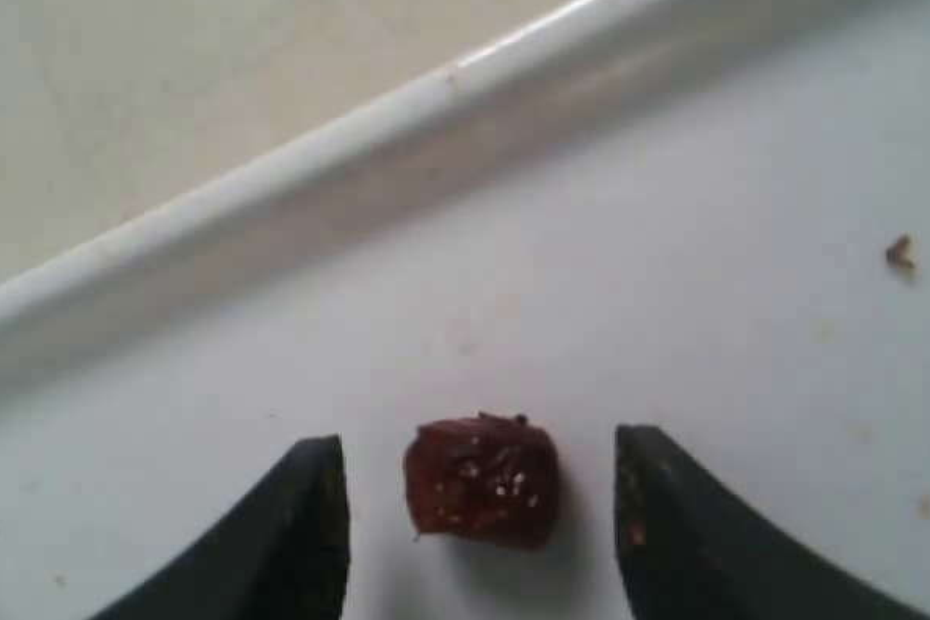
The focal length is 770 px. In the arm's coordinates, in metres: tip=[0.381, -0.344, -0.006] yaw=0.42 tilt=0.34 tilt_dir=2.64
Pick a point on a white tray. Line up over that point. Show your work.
White tray: pixel (629, 215)
Where the gripper would land: (478, 489)
Error right in the image ≈ 0.022 m
Error up in the image ≈ 0.043 m
Image right, in the arm's axes = (cos(yaw), sin(yaw)) = (cos(0.42), sin(0.42)) = (0.913, 0.408)
Image up, in the arm's axes = (-sin(yaw), cos(yaw)) = (-0.408, 0.913)
Move = error right * image right + error up * image up = 0.022 * (0.913, 0.408) + 0.043 * (-0.408, 0.913) = (0.003, 0.048) m
New position = tip + move = (0.381, -0.344) + (0.003, 0.048) = (0.384, -0.296) m
Distance to move = sqrt(0.003^2 + 0.048^2) = 0.048 m
Lined up before the move (within 0.02 m)? 0.048 >= 0.02, so no
